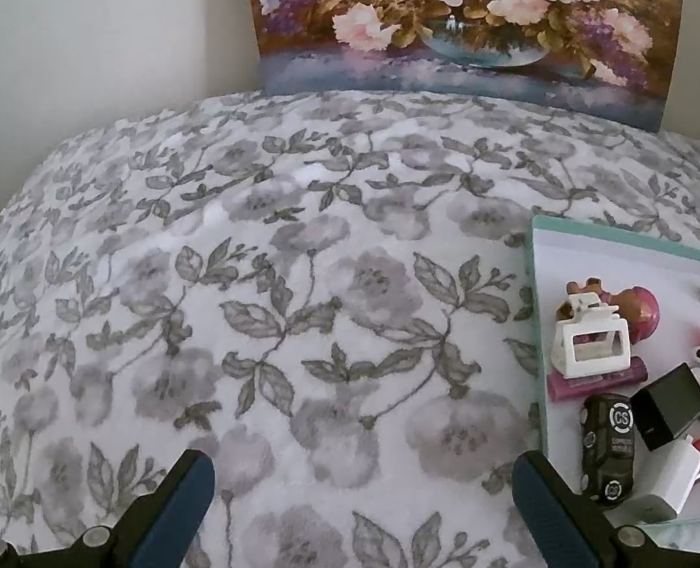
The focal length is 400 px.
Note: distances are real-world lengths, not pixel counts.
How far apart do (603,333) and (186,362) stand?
0.295 m

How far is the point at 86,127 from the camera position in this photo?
660 millimetres

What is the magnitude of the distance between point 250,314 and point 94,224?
0.282 metres

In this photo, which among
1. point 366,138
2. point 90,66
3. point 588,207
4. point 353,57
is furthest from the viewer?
point 90,66

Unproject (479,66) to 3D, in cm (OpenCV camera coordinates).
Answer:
(17.1, -30.5, 46.4)

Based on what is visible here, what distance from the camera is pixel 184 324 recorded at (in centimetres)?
30.0

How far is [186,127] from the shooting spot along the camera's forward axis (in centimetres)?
52.7

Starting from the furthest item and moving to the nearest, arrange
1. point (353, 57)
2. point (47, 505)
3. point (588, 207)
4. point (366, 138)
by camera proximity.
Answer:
point (353, 57) > point (366, 138) > point (588, 207) > point (47, 505)

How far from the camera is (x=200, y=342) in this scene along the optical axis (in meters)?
0.287

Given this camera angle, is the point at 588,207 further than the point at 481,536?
Yes

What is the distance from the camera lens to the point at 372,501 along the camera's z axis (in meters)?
0.204

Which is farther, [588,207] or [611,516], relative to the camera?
[588,207]

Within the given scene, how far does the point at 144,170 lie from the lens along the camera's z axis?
1.537 feet

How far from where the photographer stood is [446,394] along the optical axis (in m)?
0.242

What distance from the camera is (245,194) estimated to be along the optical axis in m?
0.386

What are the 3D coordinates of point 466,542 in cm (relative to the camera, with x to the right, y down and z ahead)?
(6.7, 14.4, 18.2)

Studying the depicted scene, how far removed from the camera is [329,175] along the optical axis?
0.395m

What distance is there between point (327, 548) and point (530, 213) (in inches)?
12.56

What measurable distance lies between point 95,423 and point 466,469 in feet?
0.901

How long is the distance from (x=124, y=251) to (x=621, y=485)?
46.8 cm

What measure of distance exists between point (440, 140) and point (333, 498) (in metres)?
0.375

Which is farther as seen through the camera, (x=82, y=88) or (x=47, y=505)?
(x=82, y=88)

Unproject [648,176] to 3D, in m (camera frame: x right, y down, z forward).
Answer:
(0.357, -0.147, 0.371)
